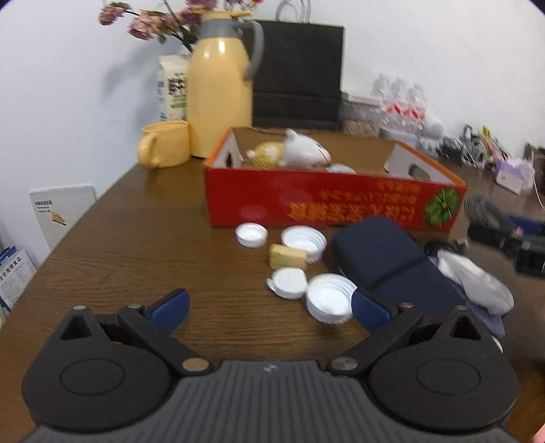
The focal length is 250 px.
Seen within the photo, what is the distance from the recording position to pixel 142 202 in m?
0.330

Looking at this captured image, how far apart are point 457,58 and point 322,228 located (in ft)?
2.898

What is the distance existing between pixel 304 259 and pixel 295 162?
0.150 metres

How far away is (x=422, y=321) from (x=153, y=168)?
472 mm

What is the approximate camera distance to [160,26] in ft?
1.304

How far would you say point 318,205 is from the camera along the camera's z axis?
26.4cm

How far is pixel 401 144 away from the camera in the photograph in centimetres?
42.2

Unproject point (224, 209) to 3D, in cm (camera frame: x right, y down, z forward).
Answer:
(-4.9, -1.9, 26.4)

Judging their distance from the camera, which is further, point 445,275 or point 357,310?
point 445,275

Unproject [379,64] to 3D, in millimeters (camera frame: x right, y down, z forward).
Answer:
(328, -492, 602)

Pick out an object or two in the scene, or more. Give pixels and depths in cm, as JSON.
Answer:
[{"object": "navy pouch", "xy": [385, 258], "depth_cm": 18.6}, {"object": "plush toy", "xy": [299, 153], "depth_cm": 30.7}, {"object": "white cloth", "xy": [472, 283], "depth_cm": 16.5}, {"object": "yellow block", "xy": [287, 256], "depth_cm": 21.2}, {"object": "yellow mug", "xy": [165, 143], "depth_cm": 42.6}, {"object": "yellow jug", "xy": [221, 92], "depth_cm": 42.4}]

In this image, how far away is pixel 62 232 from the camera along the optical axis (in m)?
0.848

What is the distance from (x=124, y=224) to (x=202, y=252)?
126 millimetres

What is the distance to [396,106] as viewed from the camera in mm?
627

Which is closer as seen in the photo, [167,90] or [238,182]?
[238,182]

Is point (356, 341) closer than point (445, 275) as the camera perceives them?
Yes

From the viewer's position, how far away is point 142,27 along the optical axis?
344mm

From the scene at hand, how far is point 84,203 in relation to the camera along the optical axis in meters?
0.788
